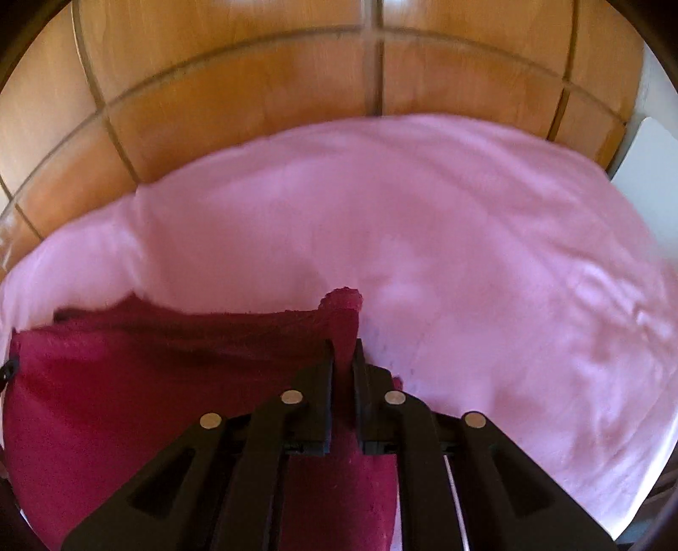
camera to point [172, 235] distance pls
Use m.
0.202
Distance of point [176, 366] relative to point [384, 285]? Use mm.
142
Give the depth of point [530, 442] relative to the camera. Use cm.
10.5
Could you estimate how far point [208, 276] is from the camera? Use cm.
17.7
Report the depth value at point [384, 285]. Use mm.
169
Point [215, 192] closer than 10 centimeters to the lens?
no
